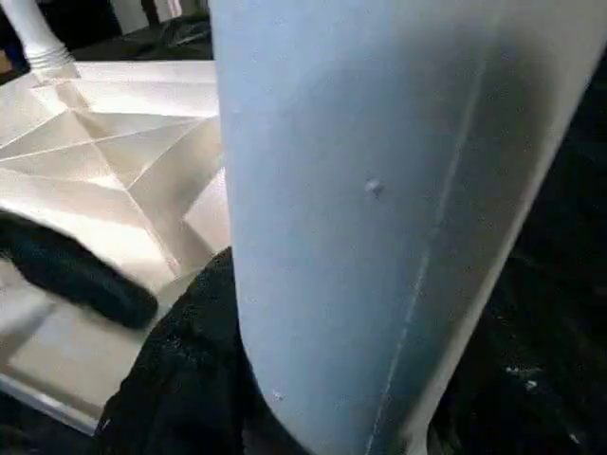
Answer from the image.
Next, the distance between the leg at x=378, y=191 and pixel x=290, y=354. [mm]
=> 35mm
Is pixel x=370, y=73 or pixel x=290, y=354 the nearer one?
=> Pixel x=370, y=73
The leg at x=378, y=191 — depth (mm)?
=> 49mm
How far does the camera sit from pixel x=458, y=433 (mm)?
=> 66mm
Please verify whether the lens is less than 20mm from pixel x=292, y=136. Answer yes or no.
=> No
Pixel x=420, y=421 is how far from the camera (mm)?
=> 73mm
